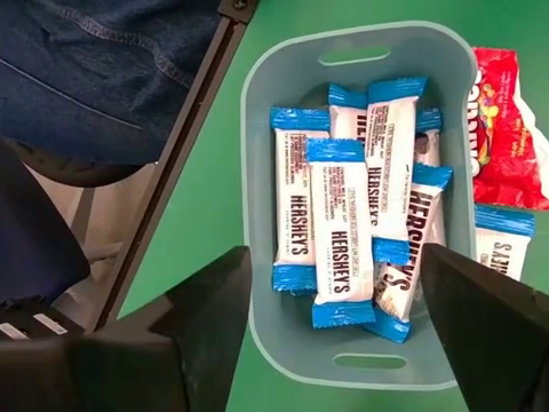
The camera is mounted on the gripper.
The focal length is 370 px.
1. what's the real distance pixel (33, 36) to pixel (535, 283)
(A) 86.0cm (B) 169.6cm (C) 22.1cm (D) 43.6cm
(D)
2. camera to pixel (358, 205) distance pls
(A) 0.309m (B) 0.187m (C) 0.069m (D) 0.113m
(B)
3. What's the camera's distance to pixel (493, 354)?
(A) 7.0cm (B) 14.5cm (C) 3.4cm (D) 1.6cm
(A)
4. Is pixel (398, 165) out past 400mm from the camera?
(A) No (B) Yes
(A)
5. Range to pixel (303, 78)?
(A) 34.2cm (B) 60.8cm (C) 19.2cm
(C)
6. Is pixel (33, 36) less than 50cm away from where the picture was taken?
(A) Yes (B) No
(A)
